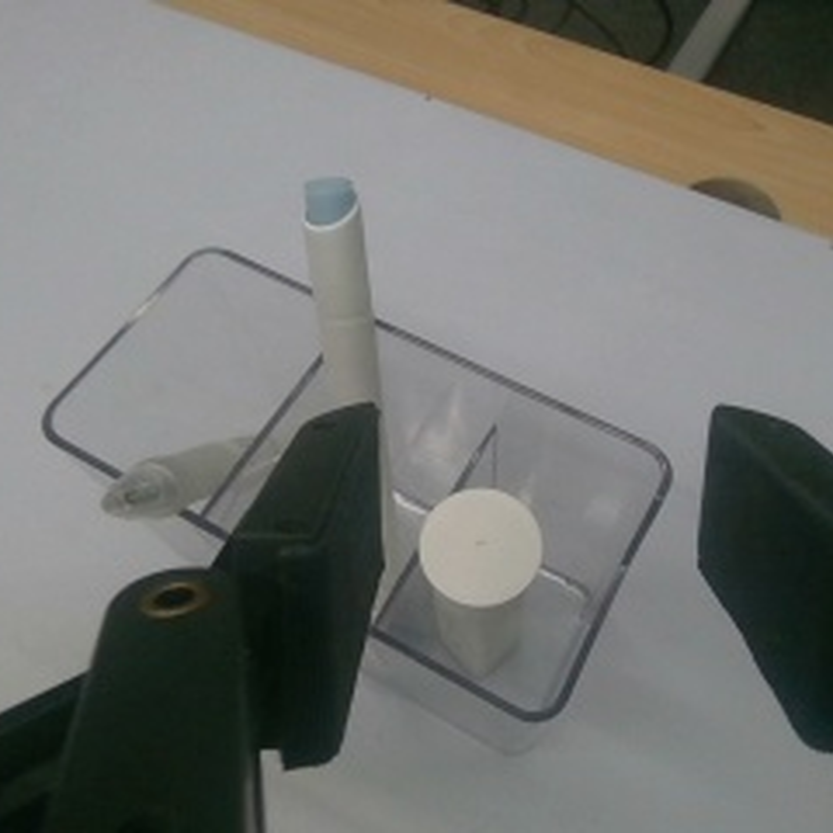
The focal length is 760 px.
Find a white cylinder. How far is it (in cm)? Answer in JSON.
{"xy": [484, 553], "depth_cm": 16.0}
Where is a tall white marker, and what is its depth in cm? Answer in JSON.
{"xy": [345, 296], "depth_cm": 16.2}
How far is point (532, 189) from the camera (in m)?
0.34
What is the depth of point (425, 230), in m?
0.33
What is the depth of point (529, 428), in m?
0.18
